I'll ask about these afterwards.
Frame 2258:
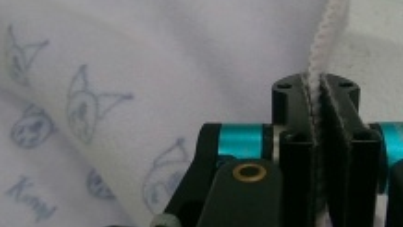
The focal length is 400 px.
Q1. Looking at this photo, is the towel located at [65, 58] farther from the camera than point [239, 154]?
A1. Yep.

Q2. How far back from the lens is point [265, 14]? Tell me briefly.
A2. The camera is 169 mm from point [265, 14].

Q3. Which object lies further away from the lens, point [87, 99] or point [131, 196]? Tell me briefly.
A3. Looks like point [87, 99].

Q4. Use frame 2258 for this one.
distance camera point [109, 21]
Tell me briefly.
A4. That's 187 mm.

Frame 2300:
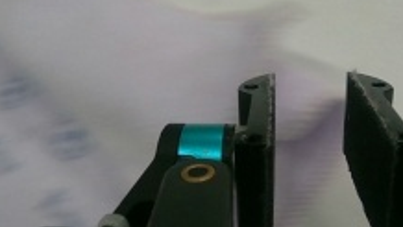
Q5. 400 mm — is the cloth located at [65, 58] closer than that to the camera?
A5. Yep.

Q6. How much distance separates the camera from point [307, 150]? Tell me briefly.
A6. Looks like 151 mm.

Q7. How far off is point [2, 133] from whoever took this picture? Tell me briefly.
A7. Maybe 202 mm.

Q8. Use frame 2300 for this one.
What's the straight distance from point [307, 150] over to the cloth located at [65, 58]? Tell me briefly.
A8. My estimate is 137 mm.

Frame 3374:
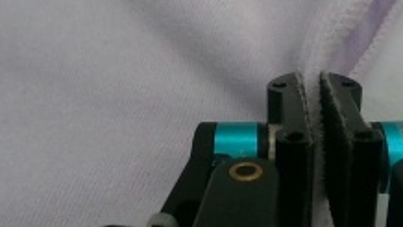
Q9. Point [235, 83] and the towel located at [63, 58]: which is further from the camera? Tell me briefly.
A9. Probably the towel located at [63, 58].

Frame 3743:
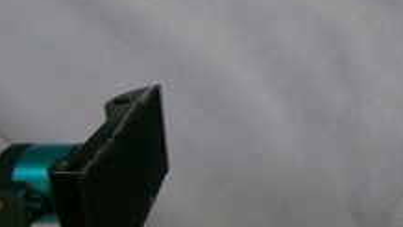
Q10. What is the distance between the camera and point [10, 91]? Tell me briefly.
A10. Roughly 199 mm.

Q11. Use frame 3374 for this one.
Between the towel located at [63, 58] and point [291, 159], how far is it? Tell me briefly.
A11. I get 103 mm.

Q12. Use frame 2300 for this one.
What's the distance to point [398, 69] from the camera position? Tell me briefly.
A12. Roughly 157 mm from the viewpoint.

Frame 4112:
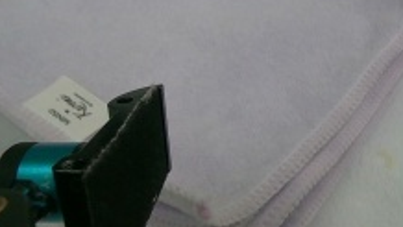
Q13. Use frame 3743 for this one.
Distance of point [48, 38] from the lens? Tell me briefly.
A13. About 218 mm from the camera.

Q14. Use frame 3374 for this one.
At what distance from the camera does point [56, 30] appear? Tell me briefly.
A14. Depth: 158 mm.

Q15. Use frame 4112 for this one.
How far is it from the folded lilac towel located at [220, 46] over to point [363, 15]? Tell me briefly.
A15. Best guess: 71 mm.

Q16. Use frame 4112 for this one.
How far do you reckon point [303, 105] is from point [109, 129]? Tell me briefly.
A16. Roughly 96 mm.

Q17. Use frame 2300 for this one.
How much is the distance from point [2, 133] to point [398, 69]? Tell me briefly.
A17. I get 180 mm.

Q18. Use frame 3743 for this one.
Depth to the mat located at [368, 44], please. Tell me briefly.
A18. Around 183 mm.

